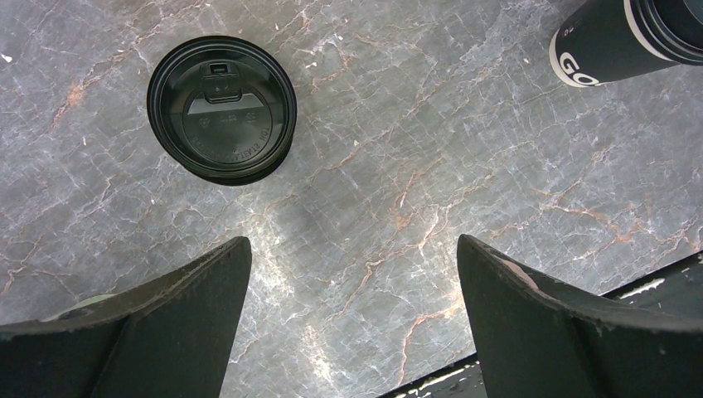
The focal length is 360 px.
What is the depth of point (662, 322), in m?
0.061
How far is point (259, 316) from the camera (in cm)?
30.3
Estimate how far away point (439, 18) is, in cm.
30.9
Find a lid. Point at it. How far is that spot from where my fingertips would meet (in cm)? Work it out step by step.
Where the fingertips would meet: at (352, 245), depth ≈ 14.9 cm
Lid: at (220, 95), depth ≈ 24.2 cm
Forward = object depth - fingertip depth = 24.2 - 14.9 = 9.3 cm
Right of the fingertips ≈ -9.0 cm
Down from the fingertips ≈ -8.9 cm
Total distance = sqrt(forward^2 + right^2 + down^2) = sqrt(9.3^2 + (-9.0)^2 + (-8.9)^2) = 15.7 cm
